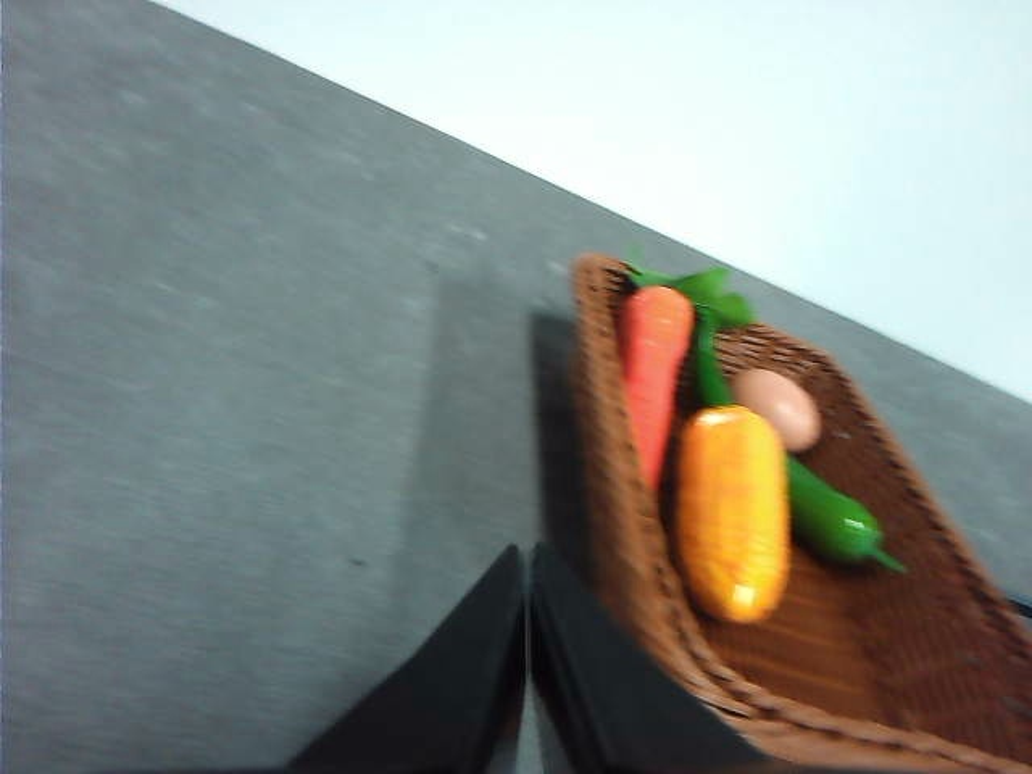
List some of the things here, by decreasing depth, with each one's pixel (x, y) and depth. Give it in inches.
1. brown egg: [794, 413]; 16.7 in
2. orange carrot: [657, 323]; 15.3 in
3. brown basket: [927, 666]; 12.5 in
4. yellow vegetable: [732, 526]; 11.3 in

